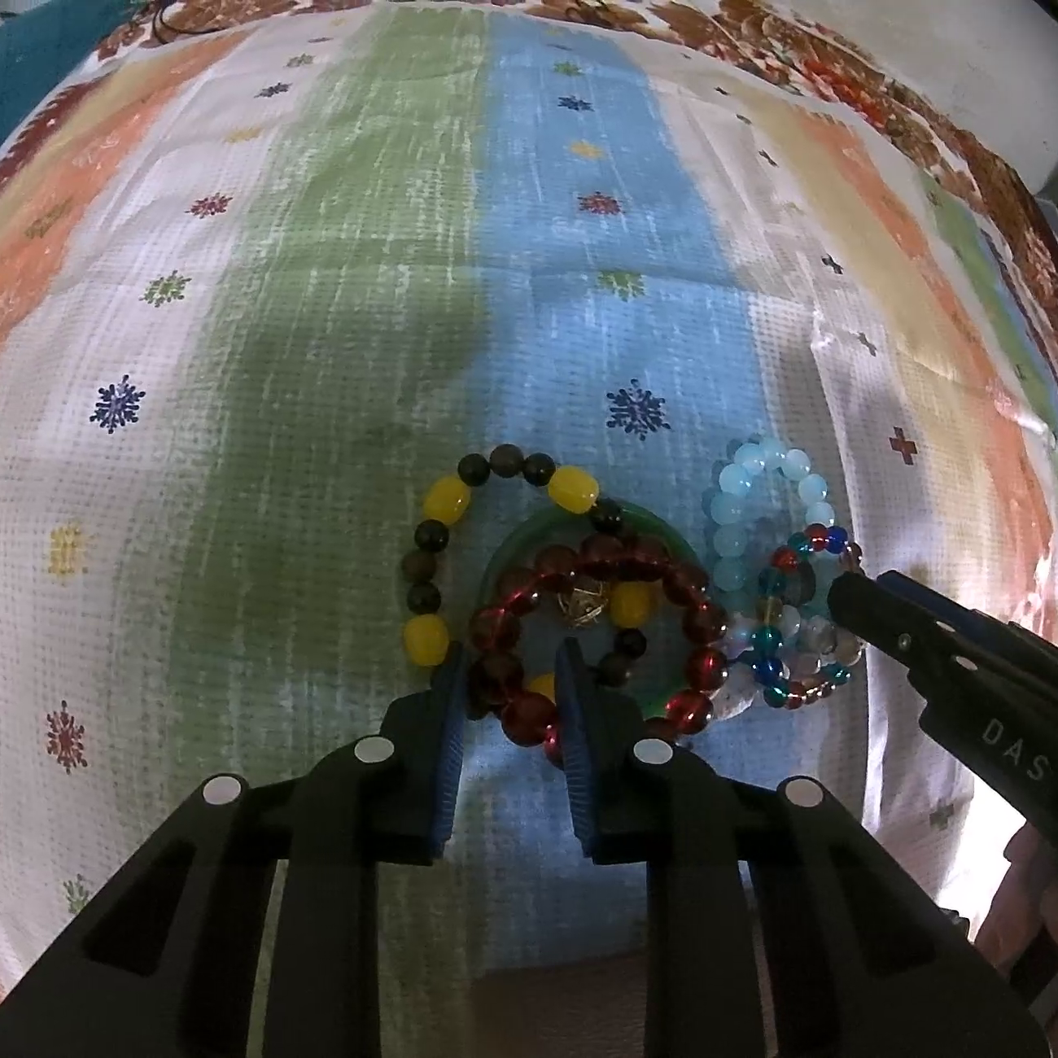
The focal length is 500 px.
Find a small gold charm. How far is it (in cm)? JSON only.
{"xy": [586, 601], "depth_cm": 14.0}
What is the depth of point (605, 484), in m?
0.156
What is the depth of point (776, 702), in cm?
13.7
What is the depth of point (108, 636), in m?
0.112
